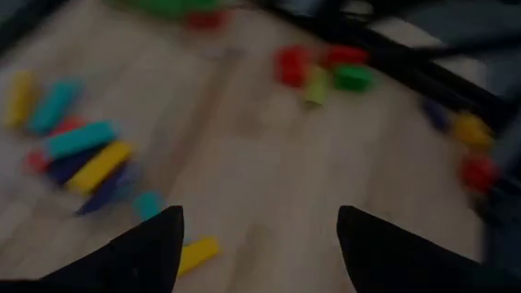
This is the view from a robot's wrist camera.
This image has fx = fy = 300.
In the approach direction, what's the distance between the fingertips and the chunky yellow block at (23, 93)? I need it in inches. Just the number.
10.0

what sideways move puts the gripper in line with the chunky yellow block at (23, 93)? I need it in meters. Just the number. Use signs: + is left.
0.256

